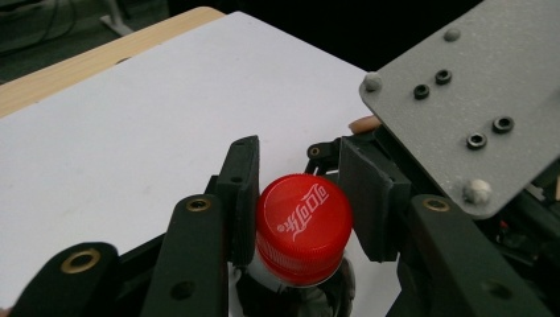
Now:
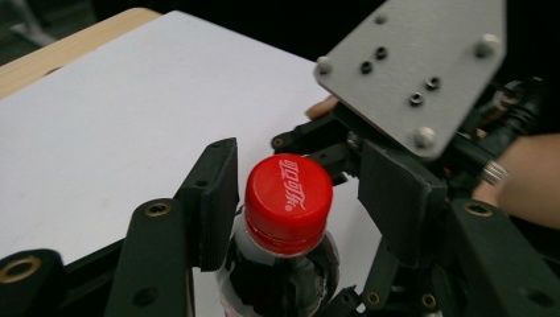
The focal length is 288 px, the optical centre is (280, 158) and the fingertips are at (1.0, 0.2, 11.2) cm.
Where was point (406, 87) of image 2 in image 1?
[466, 124]
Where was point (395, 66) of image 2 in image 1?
[458, 96]
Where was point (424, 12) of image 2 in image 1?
[511, 33]
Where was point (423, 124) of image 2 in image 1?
[478, 175]
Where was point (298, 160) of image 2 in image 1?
[324, 184]
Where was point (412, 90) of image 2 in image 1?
[473, 129]
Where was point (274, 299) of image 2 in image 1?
out of view
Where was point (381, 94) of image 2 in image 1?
[432, 127]
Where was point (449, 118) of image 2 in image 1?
[516, 173]
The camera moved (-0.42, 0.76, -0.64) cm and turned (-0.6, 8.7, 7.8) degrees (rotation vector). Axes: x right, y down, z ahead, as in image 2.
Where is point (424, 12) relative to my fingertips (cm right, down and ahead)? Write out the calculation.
Match in image 1: (511, 33)
Lens distortion: small
With the camera's turn undone = (511, 33) rotated by (0.6, -8.7, -7.8) degrees = (431, 17)
Shift in x = 431 - 424 = 7 px, too small to triangulate
Depth ~ 13.4 cm
Right of the camera = (x - centre x) * depth / focal length = (424 - 280) * 13.4 / 288 = 6.7 cm
Down from the camera = (y - centre y) * depth / focal length = (12 - 158) * 13.4 / 288 = -6.8 cm
From the fingertips = (right, down, depth) - fingertips = (6.7, -6.8, 13.4) - (1.0, 0.2, 11.2) = (5.7, -7.0, 2.2) cm
Would the fingertips close on that exact spot? no
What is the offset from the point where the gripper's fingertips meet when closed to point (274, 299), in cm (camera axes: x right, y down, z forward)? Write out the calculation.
Match in image 1: out of view, so can't triangulate
Depth ~ 11.5 cm
Right of the camera = (x - centre x) * depth / focal length = (274 - 280) * 11.5 / 288 = -0.2 cm
Down from the camera = (y - centre y) * depth / focal length = (299 - 158) * 11.5 / 288 = 5.6 cm
From the fingertips = (right, down, depth) - fingertips = (-0.2, 5.6, 11.5) - (1.0, 0.2, 11.2) = (-1.2, 5.4, 0.3) cm
Would the fingertips close on that exact spot? no
